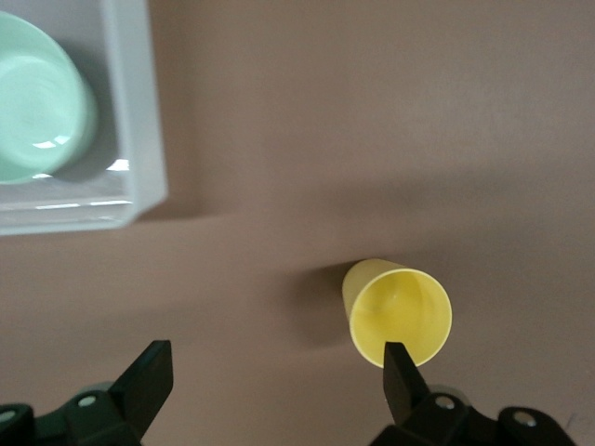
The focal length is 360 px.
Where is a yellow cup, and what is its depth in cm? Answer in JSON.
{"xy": [395, 302], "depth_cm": 34.2}
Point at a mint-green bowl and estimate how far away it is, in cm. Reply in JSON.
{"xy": [48, 107], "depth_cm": 30.5}
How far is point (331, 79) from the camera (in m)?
0.317
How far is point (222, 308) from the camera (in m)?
0.339
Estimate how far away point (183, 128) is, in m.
0.314
